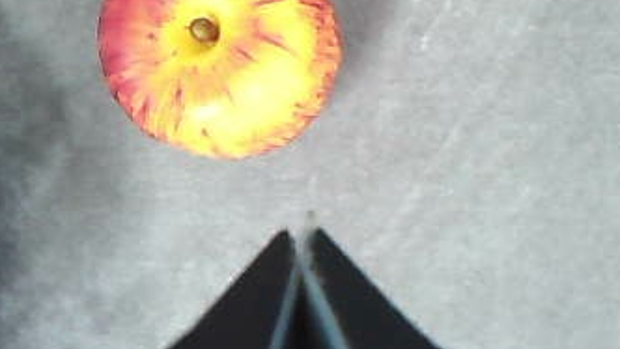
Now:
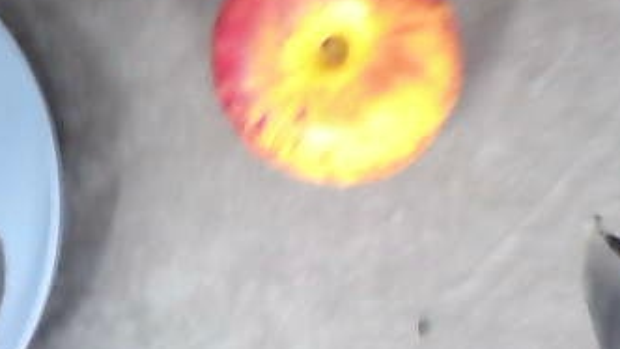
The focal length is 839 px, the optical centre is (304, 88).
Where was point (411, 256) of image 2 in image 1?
[330, 217]
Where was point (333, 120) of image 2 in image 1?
[206, 97]
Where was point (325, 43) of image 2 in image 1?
[192, 26]
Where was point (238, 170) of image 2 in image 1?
[165, 156]
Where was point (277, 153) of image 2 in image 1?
[165, 135]
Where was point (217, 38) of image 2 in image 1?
[100, 34]
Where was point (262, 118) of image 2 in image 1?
[144, 104]
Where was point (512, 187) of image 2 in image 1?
[413, 140]
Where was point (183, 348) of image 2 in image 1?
[137, 328]
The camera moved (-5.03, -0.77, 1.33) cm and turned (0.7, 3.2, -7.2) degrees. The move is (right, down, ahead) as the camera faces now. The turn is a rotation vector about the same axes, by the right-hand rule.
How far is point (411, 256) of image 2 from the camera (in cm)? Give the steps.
Same point in image 1: (330, 217)
Lens distortion: small
Corrected for the turn = (330, 217) rotated by (-0.7, -3.2, 7.2) degrees = (266, 227)
Parallax in x = 266 − 411 = -145 px
Pixels from centre = 266 − 304 = -38 px
Depth = (focal length × move right − pixels from centre × move ahead) / parallax = (839 × (-5.03) − (-38) × 1.33) / (-145) = (-4220.17 − (-50.54)) / (-145) = -4169.63 / (-145) = 28.8 cm
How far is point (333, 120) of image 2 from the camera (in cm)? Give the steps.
Same point in image 1: (206, 97)
Lens distortion: small
Corrected for the turn = (206, 97) rotated by (-0.7, -3.2, 7.2) degrees = (157, 92)
Parallax in x = 157 − 333 = -176 px
Pixels from centre = 157 − 304 = -147 px
Depth = (focal length × move right − pixels from centre × move ahead) / parallax = (839 × (-5.03) − (-147) × 1.33) / (-176) = (-4220.17 − (-195.51)) / (-176) = -4024.66 / (-176) = 22.9 cm
